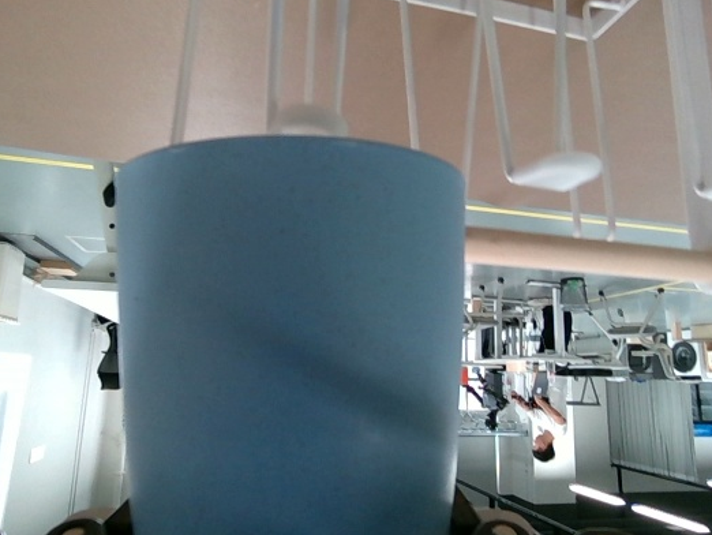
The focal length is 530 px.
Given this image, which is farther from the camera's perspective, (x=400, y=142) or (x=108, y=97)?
(x=400, y=142)

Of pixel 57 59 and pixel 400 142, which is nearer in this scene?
pixel 57 59

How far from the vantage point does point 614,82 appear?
39.5 centimetres

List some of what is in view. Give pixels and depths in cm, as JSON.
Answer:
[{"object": "light-blue cup", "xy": [295, 359], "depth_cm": 8.6}, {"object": "rack", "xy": [543, 172], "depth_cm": 16.5}]

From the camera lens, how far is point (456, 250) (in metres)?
0.10

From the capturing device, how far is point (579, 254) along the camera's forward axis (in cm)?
20.7

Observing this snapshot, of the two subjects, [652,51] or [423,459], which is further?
[652,51]

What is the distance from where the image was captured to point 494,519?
0.12 m

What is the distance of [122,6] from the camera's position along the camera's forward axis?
1.038 feet

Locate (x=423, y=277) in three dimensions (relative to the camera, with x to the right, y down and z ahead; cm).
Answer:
(1.2, 0.2, 9.5)

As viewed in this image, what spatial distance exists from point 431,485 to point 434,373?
0.88 inches

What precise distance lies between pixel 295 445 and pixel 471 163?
0.49 metres

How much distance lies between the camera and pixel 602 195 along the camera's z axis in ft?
2.04

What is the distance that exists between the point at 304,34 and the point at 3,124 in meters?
0.32

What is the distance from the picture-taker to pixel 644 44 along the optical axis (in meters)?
0.35

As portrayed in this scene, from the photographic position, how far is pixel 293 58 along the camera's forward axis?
360 millimetres

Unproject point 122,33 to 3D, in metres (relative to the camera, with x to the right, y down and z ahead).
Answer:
(-0.154, -0.154, 0.341)

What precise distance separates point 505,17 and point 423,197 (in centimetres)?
26.5
